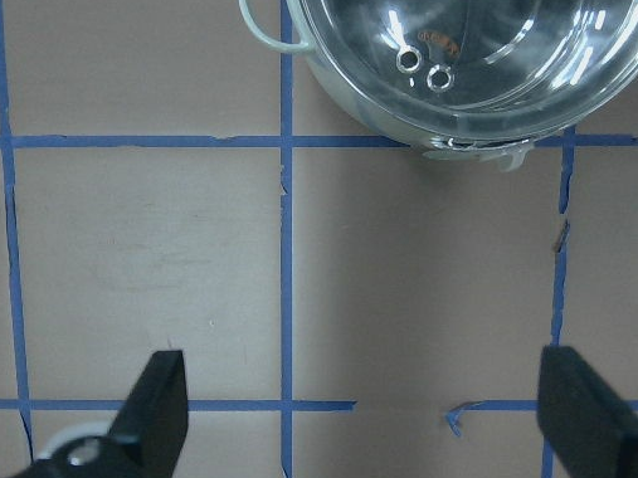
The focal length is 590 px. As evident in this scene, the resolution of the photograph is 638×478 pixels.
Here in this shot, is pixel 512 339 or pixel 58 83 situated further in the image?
pixel 512 339

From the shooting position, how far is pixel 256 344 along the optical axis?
0.525 meters

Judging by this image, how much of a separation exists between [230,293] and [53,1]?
0.284 m

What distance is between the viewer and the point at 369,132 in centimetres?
49.4

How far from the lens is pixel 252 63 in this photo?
485 mm

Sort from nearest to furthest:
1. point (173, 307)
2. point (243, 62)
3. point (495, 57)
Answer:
point (495, 57)
point (243, 62)
point (173, 307)

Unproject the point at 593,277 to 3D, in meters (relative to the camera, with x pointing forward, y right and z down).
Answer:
(0.513, 0.239, 0.033)

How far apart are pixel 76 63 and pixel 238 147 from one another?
5.95 inches

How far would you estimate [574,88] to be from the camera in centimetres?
36.4

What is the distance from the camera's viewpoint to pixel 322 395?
0.533 metres

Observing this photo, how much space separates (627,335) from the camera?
521 mm

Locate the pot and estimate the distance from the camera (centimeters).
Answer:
(384,111), 35.9 centimeters

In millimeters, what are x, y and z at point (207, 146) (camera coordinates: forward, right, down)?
(496, -95, -78)

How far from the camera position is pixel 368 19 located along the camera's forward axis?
443 mm

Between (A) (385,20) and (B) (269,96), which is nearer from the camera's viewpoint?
(A) (385,20)

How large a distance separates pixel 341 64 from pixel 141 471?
291 mm

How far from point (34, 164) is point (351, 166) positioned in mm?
270

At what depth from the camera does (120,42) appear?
0.482 meters
